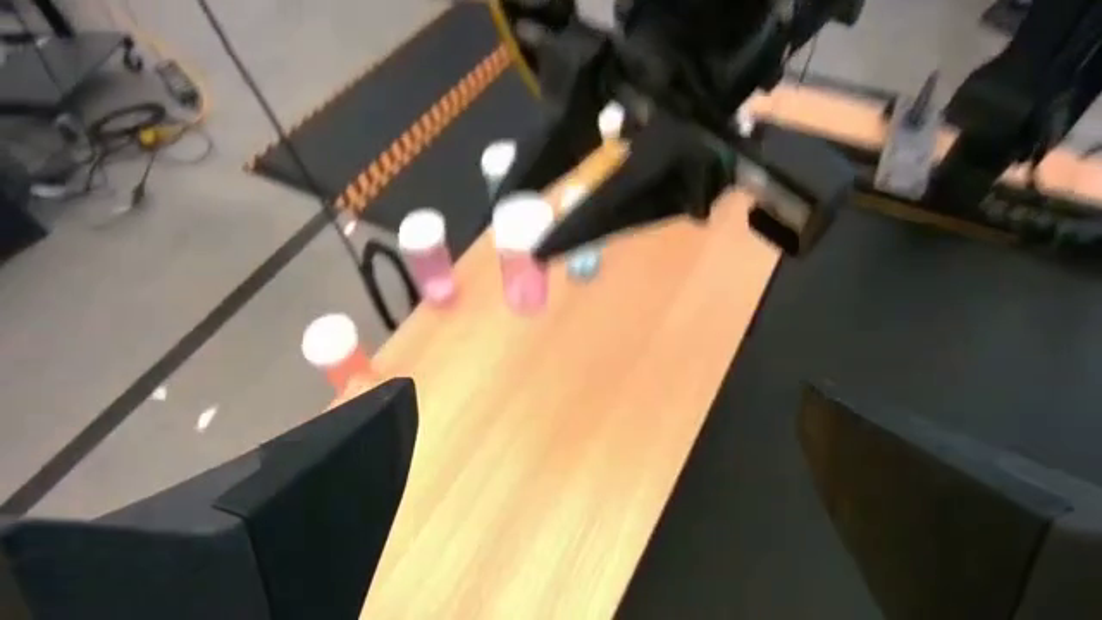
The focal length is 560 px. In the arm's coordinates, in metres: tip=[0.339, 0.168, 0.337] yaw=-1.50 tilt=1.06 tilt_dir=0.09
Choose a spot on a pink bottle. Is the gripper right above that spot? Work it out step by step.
Pink bottle: pixel (422, 233)
Spot straight below the gripper: below the picture
Offset right in the picture: about -0.093 m
Offset up in the picture: about 0.192 m
Picture right, in the arm's axes = (cos(yaw), sin(yaw)) = (cos(-1.50), sin(-1.50)) = (0.071, -0.997)
Picture up, in the arm's axes = (-sin(yaw), cos(yaw)) = (0.997, 0.071)
Move = offset right * picture right + offset up * picture up = -0.093 * (0.071, -0.997) + 0.192 * (0.997, 0.071) = (0.185, 0.106) m
New position = tip + move = (0.339, 0.168) + (0.185, 0.106) = (0.524, 0.274) m
Distance to move = sqrt(0.185^2 + 0.106^2) = 0.213 m
Lined up (within 0.02 m)? 0.213 >= 0.02, so no
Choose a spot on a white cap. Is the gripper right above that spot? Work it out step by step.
White cap: pixel (522, 212)
Spot straight below the gripper: below the picture
Offset right in the picture: about -0.026 m
Offset up in the picture: about 0.126 m
Picture right, in the arm's axes = (cos(yaw), sin(yaw)) = (cos(-1.50), sin(-1.50)) = (0.071, -0.997)
Picture up, in the arm's axes = (-sin(yaw), cos(yaw)) = (0.997, 0.071)
Move = offset right * picture right + offset up * picture up = -0.026 * (0.071, -0.997) + 0.126 * (0.997, 0.071) = (0.124, 0.035) m
New position = tip + move = (0.339, 0.168) + (0.124, 0.035) = (0.463, 0.203) m
Distance to move = sqrt(0.124^2 + 0.035^2) = 0.129 m
Lined up (within 0.02 m)? 0.129 >= 0.02, so no
